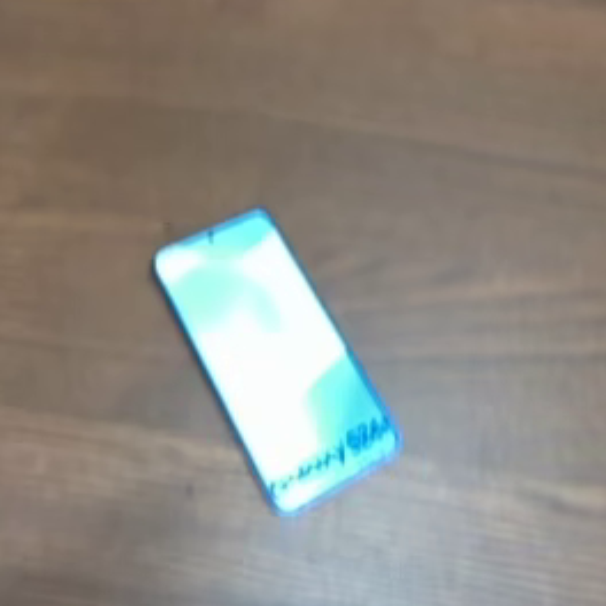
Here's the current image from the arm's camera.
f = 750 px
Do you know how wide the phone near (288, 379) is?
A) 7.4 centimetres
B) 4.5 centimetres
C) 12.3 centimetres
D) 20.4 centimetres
A)
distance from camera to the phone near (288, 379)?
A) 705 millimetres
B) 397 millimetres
B)
